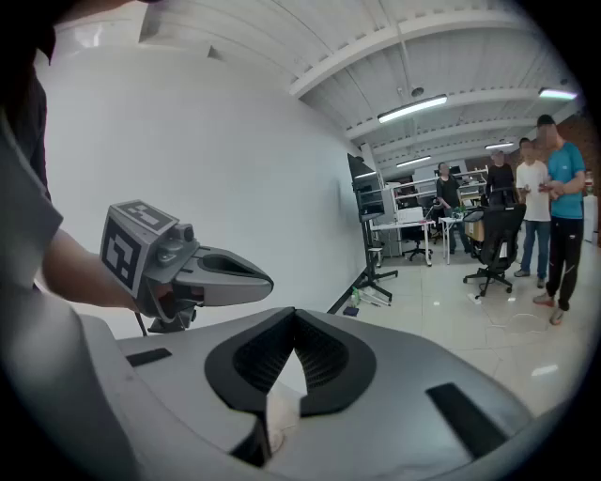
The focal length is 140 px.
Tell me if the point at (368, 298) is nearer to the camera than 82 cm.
No

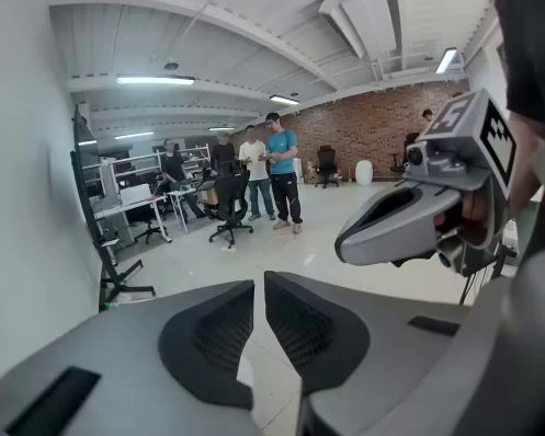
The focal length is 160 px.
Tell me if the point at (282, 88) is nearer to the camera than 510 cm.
Yes

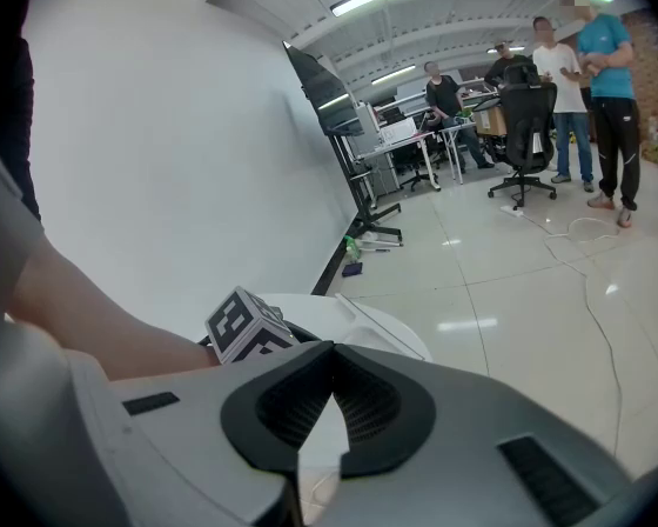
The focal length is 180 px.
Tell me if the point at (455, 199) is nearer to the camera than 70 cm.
No

